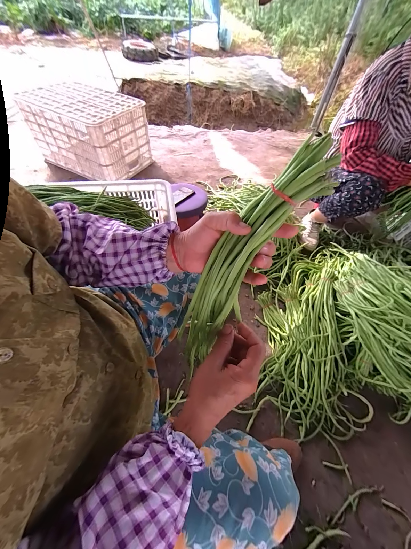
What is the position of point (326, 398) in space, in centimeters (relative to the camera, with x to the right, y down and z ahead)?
(38.8, 39.8, 66.9)

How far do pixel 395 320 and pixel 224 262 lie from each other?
2.154 ft

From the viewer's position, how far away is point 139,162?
1.293 m

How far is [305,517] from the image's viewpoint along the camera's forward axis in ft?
1.810

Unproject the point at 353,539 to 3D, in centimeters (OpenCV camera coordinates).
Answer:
(38.6, 69.1, 54.5)

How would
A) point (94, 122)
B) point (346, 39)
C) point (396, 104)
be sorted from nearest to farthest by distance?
point (396, 104)
point (94, 122)
point (346, 39)

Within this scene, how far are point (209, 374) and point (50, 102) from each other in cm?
143.8

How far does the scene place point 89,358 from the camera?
0.827 feet

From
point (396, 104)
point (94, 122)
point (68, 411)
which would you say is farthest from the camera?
point (94, 122)

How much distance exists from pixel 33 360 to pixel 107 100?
141.6 cm

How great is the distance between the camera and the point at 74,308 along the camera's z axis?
0.260 metres

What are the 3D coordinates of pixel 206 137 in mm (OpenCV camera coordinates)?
(4, -1077, 1635)

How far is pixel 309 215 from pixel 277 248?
0.962ft

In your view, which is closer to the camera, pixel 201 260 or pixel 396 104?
pixel 201 260

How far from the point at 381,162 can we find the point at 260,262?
2.729 feet

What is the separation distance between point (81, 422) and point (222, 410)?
0.153 metres

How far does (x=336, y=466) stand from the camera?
616mm

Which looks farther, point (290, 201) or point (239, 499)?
point (239, 499)

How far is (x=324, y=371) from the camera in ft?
2.228

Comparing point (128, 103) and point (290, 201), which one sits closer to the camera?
point (290, 201)

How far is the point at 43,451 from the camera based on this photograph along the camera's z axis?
177 millimetres

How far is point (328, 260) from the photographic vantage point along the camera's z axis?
98.4 cm

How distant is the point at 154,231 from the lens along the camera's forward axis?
28.5cm
